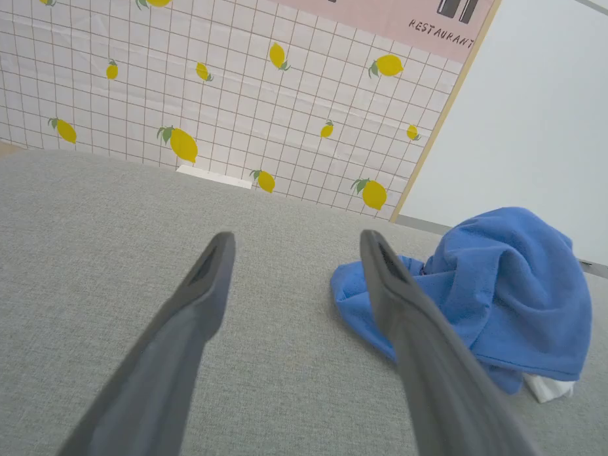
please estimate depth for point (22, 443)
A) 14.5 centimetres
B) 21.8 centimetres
A)
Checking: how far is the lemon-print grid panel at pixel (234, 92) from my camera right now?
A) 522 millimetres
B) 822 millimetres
B)
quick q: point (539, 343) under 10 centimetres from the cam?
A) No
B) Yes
A)
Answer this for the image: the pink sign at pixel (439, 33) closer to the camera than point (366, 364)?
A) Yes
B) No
B)
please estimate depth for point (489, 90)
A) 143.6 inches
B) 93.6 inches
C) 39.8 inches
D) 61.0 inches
C)
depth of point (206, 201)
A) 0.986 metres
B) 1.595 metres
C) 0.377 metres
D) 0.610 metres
C)
